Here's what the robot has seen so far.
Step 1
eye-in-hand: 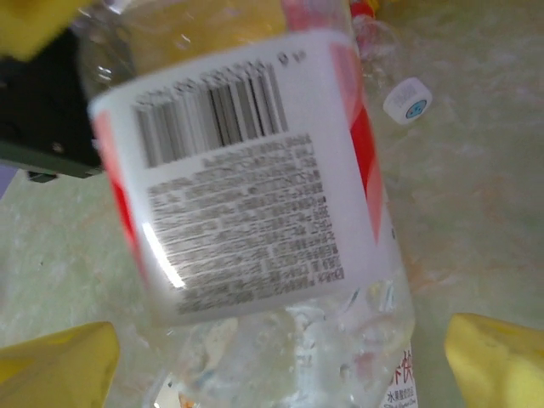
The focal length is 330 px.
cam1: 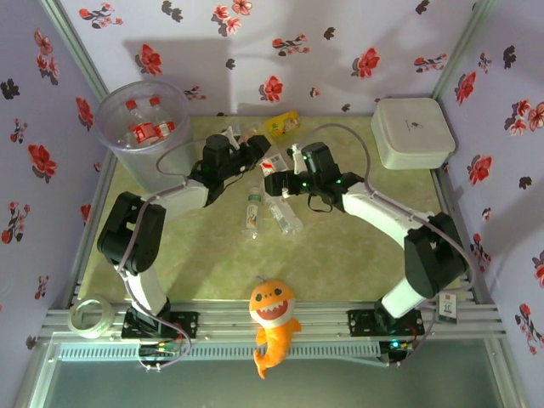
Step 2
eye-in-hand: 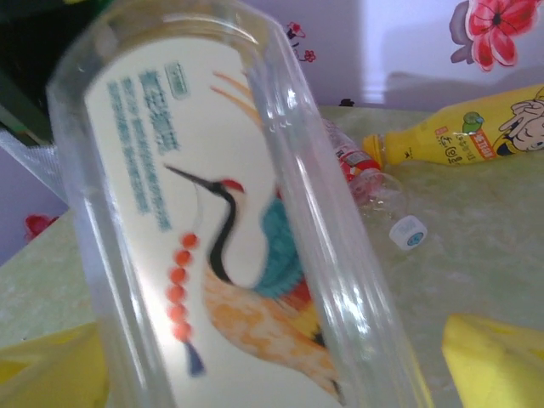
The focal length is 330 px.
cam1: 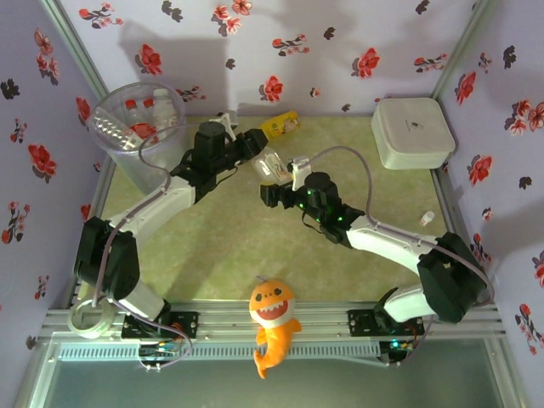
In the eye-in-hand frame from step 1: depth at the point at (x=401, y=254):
234 mm
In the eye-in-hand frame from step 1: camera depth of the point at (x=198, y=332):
215 mm
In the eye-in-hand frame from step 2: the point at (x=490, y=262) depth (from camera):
293 mm
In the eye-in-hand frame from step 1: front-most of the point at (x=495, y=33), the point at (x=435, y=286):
The point at (x=435, y=286)
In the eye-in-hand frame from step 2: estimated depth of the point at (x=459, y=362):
86 mm
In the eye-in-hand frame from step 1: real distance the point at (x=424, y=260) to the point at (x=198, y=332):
159 mm
